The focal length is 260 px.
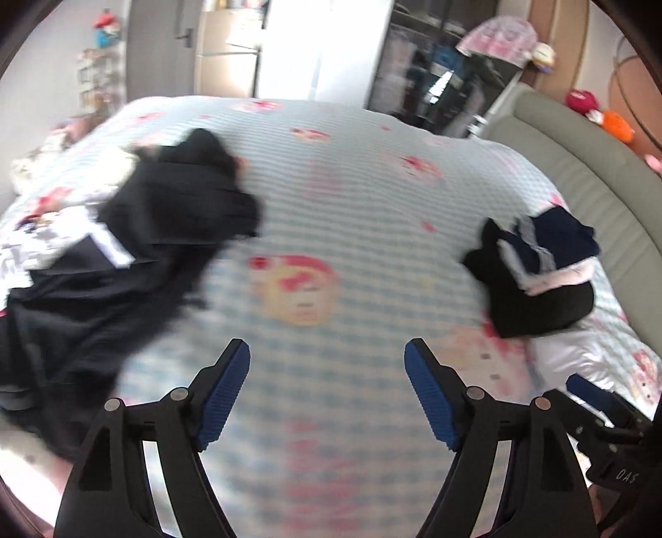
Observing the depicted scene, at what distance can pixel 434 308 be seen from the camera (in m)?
0.365

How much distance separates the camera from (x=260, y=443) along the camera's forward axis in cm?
20.5

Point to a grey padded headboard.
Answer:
[579,165]

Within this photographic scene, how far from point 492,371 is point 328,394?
0.258m

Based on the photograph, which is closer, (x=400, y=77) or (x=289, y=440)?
(x=289, y=440)

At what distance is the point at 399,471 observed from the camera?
203 millimetres

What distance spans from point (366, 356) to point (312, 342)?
0.067 m

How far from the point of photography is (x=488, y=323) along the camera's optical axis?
37.1 cm

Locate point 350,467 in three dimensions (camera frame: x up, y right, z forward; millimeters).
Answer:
(-194, 26, 203)

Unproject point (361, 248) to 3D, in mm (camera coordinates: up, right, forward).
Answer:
(44, 62, 423)

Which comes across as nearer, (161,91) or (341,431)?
(341,431)

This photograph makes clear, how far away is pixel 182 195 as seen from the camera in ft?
1.033

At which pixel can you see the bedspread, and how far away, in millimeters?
(352, 198), 518 millimeters

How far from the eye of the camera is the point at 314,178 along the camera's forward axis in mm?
548

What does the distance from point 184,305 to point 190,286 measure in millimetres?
25

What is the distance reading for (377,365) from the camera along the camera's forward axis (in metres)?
0.287

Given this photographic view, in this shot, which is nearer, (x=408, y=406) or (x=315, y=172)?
(x=408, y=406)

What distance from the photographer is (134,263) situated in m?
0.273
